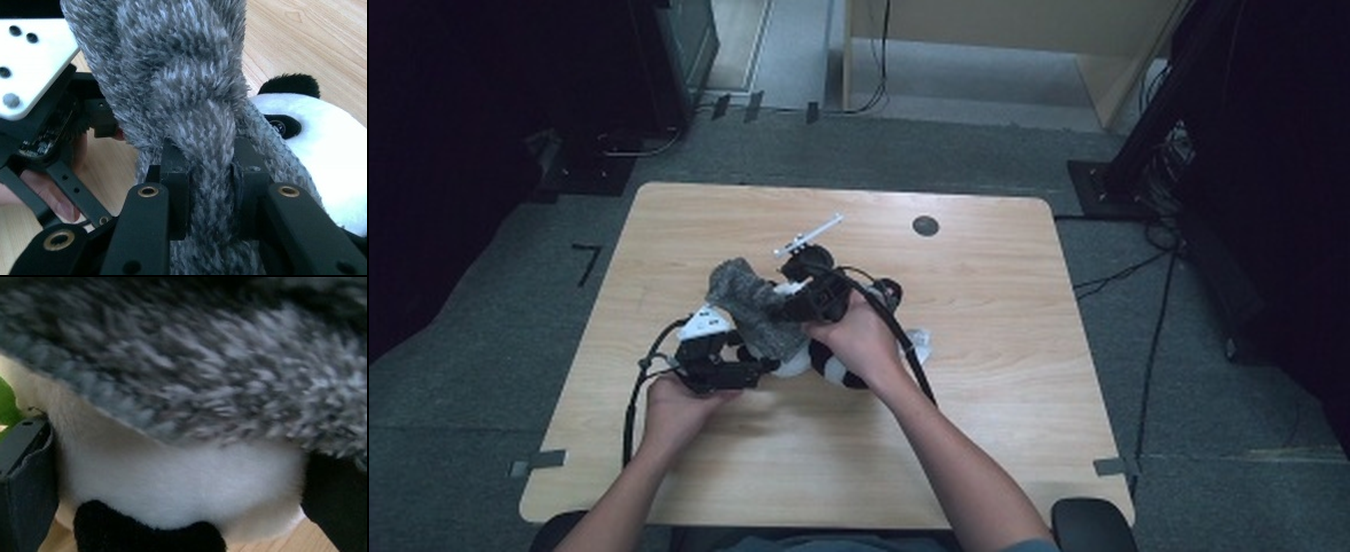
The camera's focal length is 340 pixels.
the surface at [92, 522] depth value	8.0 centimeters
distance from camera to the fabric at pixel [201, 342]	6.6 centimeters
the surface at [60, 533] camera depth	12.2 centimeters
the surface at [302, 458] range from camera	8.8 centimeters
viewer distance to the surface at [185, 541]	8.0 centimeters
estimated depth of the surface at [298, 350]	6.8 centimeters
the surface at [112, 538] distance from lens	7.7 centimeters
